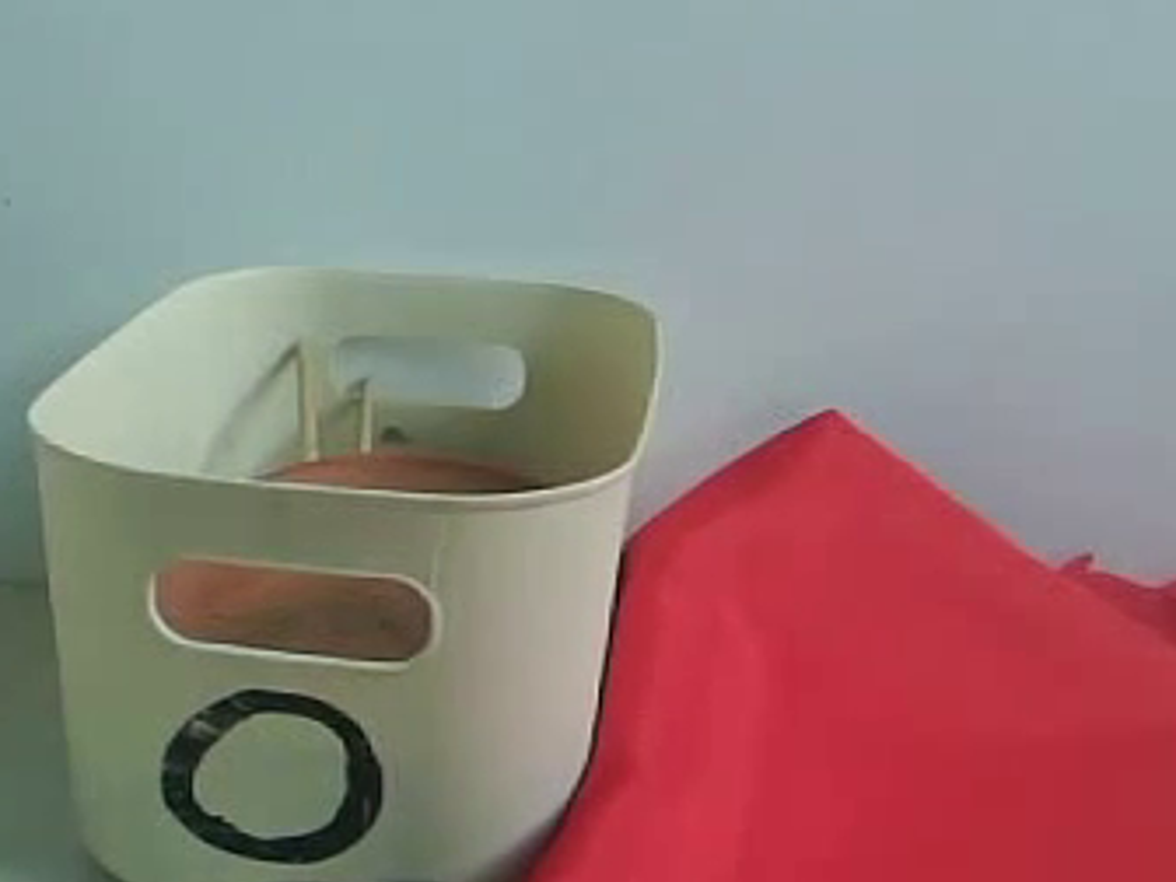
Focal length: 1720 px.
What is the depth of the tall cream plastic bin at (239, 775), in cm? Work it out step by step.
True span ≈ 15.6 cm
Edge pixels: (49, 581), (609, 597)
Span in the image = √((609 - 49)² + (597 - 581)²) = 560 px
Depth = focal length × true span / span in the image = 1720 × 15.6 / 560 = 47.9 cm
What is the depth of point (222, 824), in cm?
49.2
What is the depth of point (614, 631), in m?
0.55
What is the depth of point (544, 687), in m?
0.47
